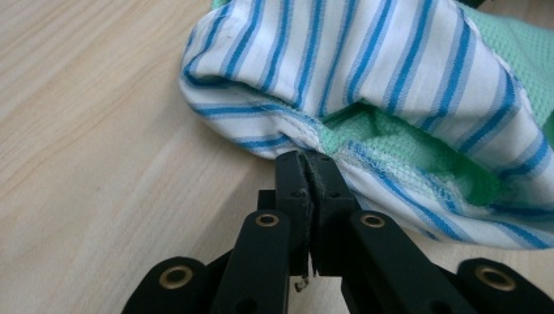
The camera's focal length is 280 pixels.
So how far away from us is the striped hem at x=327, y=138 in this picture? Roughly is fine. 4 inches.
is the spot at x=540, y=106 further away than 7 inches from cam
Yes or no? No.
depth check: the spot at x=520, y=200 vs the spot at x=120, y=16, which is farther The spot at x=120, y=16.
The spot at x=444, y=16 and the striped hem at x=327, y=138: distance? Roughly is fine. 2 inches.
